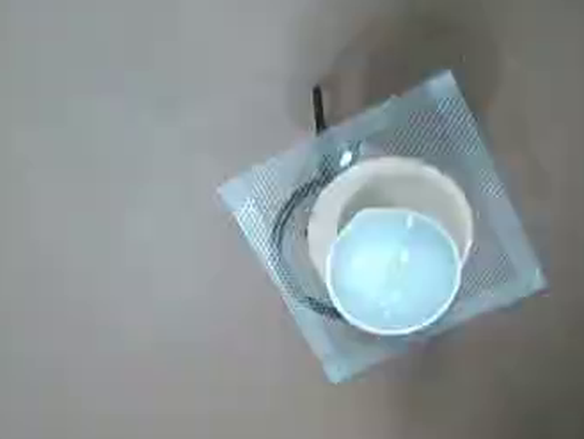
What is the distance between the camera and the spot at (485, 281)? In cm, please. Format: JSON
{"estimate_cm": 35.9}
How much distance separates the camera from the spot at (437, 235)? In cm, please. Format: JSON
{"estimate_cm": 33.1}
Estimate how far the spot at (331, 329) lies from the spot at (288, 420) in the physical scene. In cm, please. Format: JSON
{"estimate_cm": 19.4}
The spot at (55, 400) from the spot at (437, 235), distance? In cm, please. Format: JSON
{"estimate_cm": 35.6}
